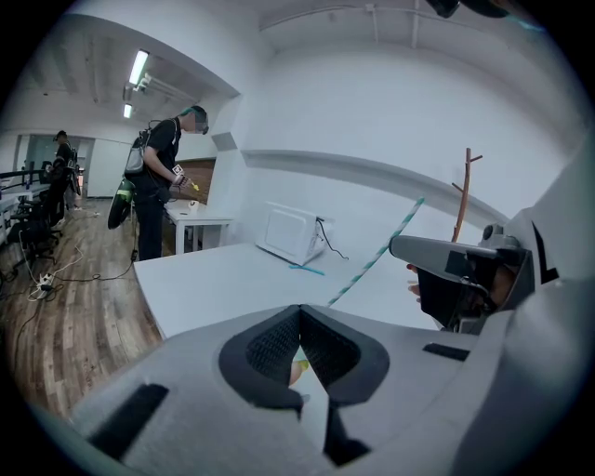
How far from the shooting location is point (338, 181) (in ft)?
3.555

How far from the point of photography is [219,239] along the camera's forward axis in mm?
1562

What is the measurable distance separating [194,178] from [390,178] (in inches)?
111.25

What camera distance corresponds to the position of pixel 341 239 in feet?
3.637

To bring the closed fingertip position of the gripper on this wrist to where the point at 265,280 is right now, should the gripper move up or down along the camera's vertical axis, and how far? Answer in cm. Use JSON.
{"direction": "down", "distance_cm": 9.5}

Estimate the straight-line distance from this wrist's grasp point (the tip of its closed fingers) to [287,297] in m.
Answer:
0.334

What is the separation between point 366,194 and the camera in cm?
100.3

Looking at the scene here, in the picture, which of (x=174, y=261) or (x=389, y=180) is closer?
(x=174, y=261)

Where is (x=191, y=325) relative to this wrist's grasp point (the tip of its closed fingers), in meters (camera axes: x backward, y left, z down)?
(-0.108, 0.226, 0.127)

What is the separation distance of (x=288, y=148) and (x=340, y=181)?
0.533m

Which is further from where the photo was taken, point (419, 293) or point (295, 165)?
point (295, 165)

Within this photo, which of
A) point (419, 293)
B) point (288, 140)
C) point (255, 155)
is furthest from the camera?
point (255, 155)

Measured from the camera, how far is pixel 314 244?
695 mm

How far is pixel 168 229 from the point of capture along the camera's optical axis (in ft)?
7.709

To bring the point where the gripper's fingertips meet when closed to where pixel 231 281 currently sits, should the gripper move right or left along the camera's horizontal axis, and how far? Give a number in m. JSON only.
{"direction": "left", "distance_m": 0.220}

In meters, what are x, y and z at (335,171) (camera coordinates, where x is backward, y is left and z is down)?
(-1.088, -0.312, -0.556)

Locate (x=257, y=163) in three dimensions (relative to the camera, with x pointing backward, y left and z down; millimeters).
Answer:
(-1415, 451, -829)

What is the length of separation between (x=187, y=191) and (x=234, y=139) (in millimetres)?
1687

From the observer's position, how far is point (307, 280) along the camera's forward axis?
55.0 centimetres

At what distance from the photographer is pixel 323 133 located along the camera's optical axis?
95.9cm

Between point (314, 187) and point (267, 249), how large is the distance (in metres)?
0.749

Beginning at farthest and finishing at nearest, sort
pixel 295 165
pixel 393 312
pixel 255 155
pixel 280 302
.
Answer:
pixel 255 155 > pixel 295 165 > pixel 393 312 > pixel 280 302

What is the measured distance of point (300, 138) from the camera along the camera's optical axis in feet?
3.407

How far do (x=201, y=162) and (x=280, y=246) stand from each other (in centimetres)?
240.5

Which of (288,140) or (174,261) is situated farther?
(288,140)

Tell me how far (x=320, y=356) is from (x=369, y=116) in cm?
134.3

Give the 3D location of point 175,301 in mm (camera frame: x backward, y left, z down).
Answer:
(-253, 290, 152)
